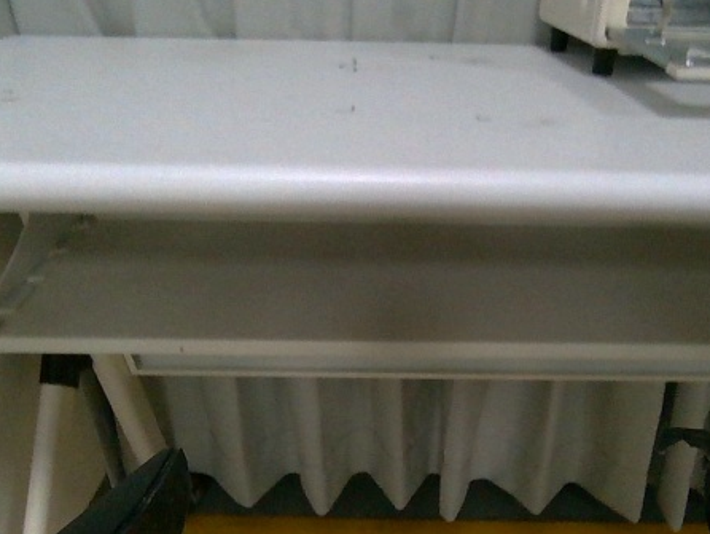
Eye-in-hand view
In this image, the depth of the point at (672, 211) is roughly 33.2 cm.
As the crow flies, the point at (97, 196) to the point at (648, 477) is 84.0 cm.
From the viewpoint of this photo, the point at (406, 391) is 86.5 cm away.
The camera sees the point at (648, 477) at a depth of 87.3 cm.
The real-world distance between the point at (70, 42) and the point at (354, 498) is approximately 68.3 cm.
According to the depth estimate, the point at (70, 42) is 71.7 cm from the camera.
